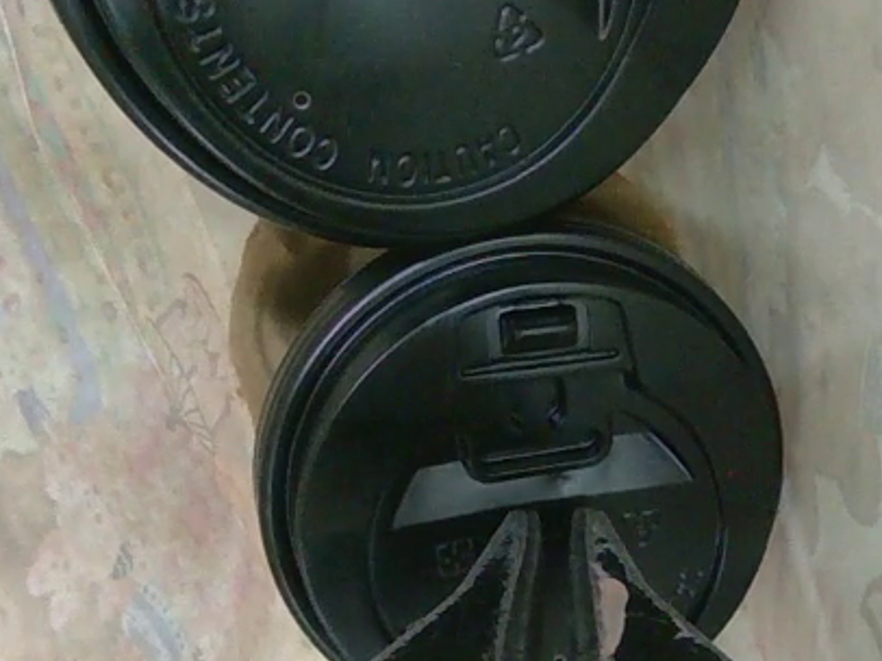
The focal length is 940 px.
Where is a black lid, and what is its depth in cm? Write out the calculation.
Pixel: (400, 57)
Edges: (92, 65), (702, 65)
Apparent span = 702 - 92 = 610 px
True span: about 8.3 cm
Distance = focal length * true span / apparent span = 940 * 8.3 / 610 = 12.8 cm
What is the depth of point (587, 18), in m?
0.129
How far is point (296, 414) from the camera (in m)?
0.144
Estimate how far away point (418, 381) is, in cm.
14.5
